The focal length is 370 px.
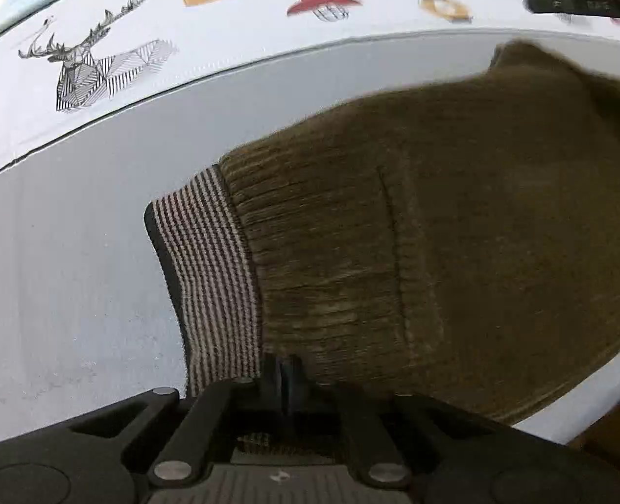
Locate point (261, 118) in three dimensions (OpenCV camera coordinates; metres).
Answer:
(-0.033, -0.093, 0.240)

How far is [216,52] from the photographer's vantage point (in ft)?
0.875

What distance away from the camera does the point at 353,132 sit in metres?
0.159

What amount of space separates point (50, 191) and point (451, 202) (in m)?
0.265

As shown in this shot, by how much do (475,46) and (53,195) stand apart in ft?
1.273

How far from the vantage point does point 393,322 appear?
0.144 meters

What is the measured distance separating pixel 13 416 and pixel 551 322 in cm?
32.6

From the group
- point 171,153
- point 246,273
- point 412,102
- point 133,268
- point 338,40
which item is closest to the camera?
point 246,273

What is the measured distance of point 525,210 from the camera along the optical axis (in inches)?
6.61

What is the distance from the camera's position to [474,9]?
31.4 cm

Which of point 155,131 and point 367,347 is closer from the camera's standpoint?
point 367,347

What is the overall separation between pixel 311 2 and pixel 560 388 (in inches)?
14.69

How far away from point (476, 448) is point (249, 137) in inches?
8.70

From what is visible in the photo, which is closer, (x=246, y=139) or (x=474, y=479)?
(x=474, y=479)

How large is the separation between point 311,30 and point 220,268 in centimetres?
25.0

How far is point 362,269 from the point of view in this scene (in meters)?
0.147

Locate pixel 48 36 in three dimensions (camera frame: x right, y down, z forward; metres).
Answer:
(-0.301, -0.266, 0.291)

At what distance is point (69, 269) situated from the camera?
0.647ft

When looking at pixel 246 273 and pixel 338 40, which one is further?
pixel 338 40

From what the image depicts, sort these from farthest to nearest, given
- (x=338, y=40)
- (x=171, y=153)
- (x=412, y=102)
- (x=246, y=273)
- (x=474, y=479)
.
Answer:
(x=338, y=40) → (x=171, y=153) → (x=412, y=102) → (x=246, y=273) → (x=474, y=479)

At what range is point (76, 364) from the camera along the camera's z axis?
175 millimetres

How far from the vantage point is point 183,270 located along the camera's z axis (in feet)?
0.463

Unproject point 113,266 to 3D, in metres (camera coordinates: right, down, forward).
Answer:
(-0.119, 0.008, 0.198)
